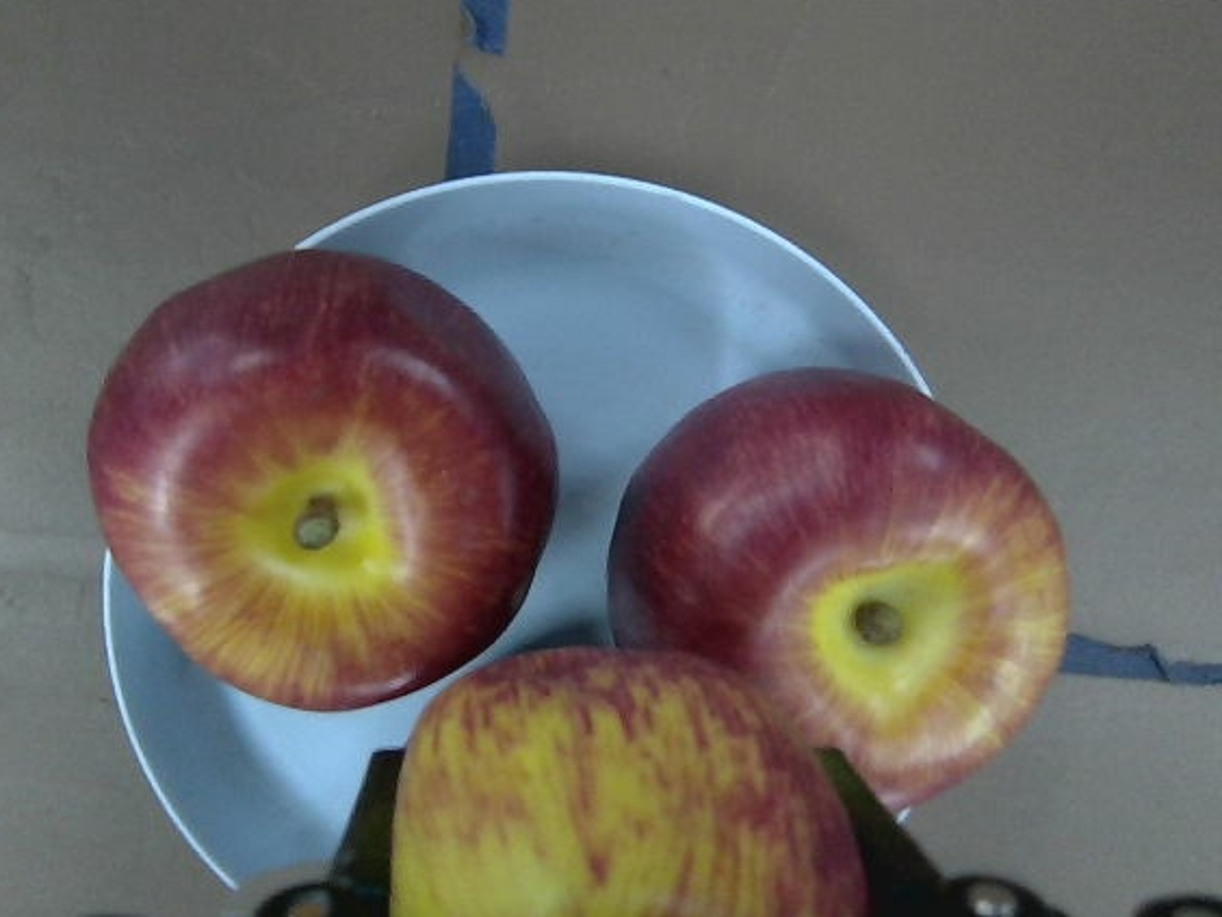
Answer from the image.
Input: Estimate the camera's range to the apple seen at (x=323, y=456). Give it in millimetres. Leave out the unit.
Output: 151
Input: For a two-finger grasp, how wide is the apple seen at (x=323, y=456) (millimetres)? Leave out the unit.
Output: 70
